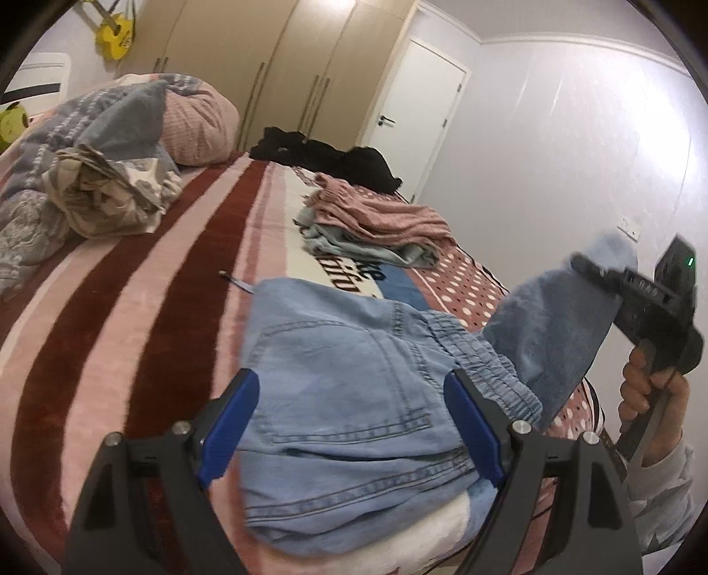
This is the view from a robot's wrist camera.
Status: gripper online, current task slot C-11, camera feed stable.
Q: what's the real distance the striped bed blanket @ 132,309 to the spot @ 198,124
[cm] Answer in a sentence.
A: The real-world distance between the striped bed blanket @ 132,309 and the spot @ 198,124 is approximately 65.2 centimeters.
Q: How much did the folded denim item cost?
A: I can't tell the price of the denim item from the photo.
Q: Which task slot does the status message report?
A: Task slot C-11
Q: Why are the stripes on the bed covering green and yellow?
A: The stripes aren't green and yellow; they are dark reddish-brown and pale pink.
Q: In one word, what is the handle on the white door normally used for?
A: Opening
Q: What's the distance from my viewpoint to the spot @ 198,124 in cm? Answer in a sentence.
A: The spot @ 198,124 appears at a camera distance of 56.7 centimeters.
